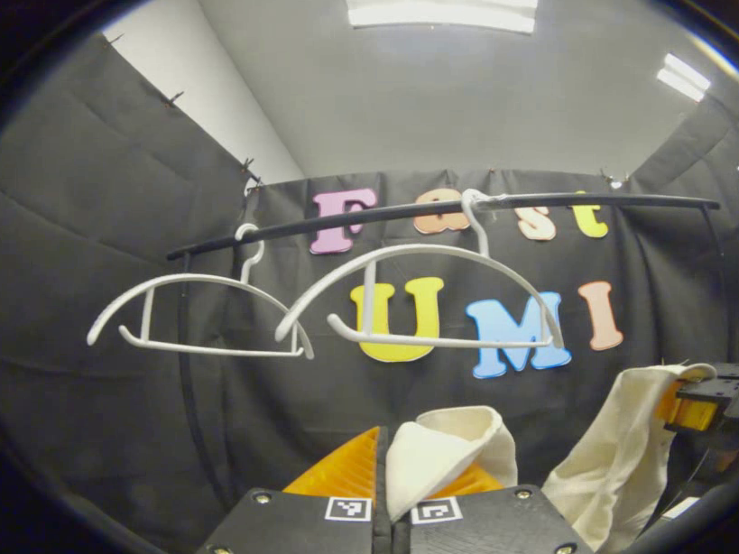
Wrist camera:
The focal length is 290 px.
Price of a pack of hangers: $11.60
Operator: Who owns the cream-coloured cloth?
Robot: The photo can't show that.
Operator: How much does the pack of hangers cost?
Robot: The pack of hangers costs $11.60.
Operator: farther from camera: the spot at pixel (x=326, y=177) than the dark rail at (x=447, y=207)? Write 1 for yes and 0 for no.
Robot: 1
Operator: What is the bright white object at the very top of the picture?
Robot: It is a ceiling light.
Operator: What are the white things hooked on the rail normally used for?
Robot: They are normally used for hanging up clothes.
Operator: Judging by depth only, is the spot at pixel (x=322, y=260) nearer to the viewer than the spot at pixel (x=406, y=124)? Write 1 for yes and 0 for no.
Robot: 1
